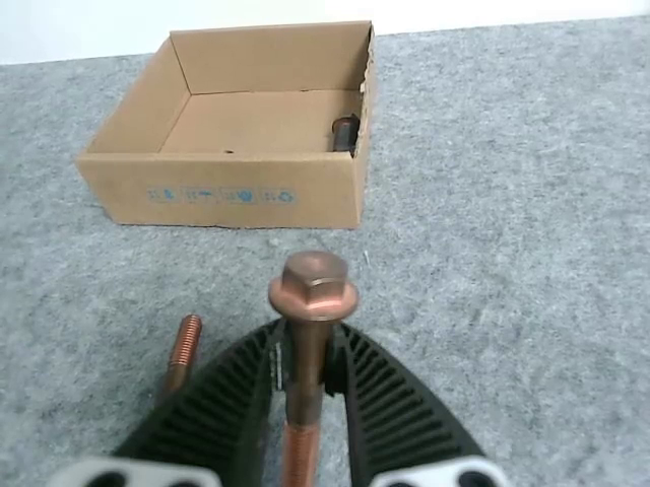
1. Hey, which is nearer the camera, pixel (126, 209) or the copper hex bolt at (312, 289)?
It's the copper hex bolt at (312, 289).
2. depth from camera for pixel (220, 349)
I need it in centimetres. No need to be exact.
22 centimetres from the camera.
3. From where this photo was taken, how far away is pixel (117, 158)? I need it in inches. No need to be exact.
Roughly 9 inches.
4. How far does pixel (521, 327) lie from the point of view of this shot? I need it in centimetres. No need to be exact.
About 21 centimetres.
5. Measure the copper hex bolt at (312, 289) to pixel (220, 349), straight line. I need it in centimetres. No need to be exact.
It comes to 13 centimetres.
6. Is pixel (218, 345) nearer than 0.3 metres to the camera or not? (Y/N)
Y
